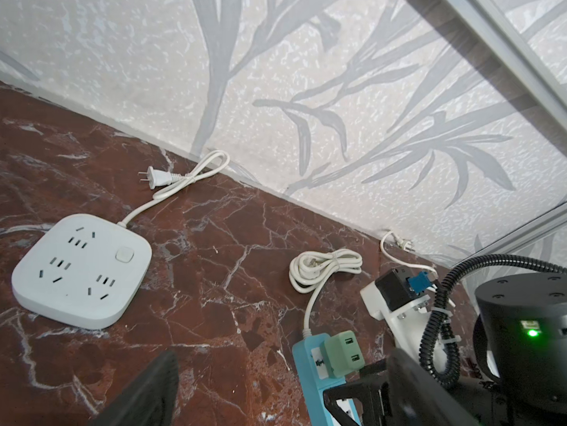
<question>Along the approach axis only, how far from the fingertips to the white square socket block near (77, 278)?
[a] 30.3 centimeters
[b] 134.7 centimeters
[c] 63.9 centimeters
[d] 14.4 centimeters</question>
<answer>[d] 14.4 centimeters</answer>
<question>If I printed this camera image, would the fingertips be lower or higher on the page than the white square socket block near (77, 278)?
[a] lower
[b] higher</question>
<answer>[a] lower</answer>
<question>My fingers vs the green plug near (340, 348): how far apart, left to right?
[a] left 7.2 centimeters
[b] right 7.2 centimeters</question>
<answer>[b] right 7.2 centimeters</answer>
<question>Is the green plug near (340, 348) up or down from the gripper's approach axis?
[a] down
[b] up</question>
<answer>[a] down</answer>
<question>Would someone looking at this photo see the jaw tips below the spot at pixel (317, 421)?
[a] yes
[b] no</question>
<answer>[b] no</answer>
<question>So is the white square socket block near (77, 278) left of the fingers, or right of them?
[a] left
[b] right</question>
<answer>[a] left</answer>
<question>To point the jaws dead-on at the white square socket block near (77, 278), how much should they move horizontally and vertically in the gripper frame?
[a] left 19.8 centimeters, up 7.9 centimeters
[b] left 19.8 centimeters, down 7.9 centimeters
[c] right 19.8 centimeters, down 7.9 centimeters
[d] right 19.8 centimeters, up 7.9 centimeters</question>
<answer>[b] left 19.8 centimeters, down 7.9 centimeters</answer>
